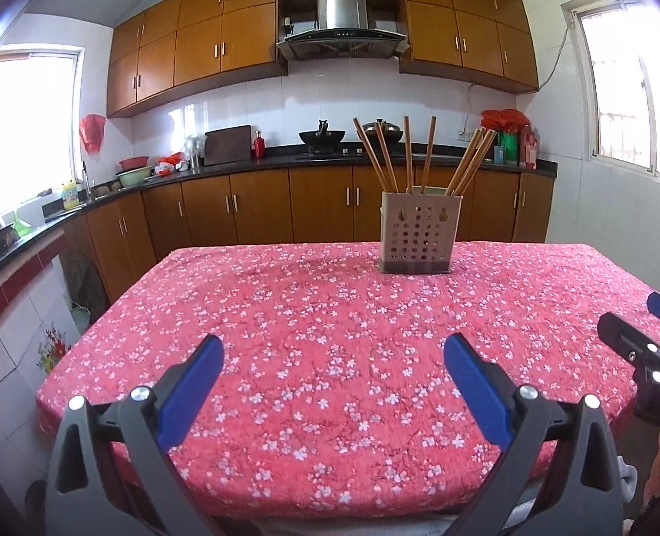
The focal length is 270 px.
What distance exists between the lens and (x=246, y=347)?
29.7 cm

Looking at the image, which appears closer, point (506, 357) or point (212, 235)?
point (506, 357)

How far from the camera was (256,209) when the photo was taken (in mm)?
1605

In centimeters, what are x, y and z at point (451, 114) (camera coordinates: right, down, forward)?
(100.0, -126.5, 176.7)

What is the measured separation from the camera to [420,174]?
1.480m

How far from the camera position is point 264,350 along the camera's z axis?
29.2 centimetres

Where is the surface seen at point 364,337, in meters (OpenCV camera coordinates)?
(0.042, 0.083, 0.312)

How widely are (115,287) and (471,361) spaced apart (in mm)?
1881

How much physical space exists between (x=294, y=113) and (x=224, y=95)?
2.133 ft

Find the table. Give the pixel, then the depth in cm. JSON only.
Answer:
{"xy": [293, 328], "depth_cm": 33.0}

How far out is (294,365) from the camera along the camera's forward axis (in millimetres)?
273

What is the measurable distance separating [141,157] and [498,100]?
3.185 metres

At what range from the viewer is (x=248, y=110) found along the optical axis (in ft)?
5.981

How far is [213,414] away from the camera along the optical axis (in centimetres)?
20.7

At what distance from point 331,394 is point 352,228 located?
57.90 inches

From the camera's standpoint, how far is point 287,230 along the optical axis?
1.666m

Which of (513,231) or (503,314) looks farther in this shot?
(513,231)

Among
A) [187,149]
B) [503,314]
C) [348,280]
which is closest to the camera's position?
[503,314]
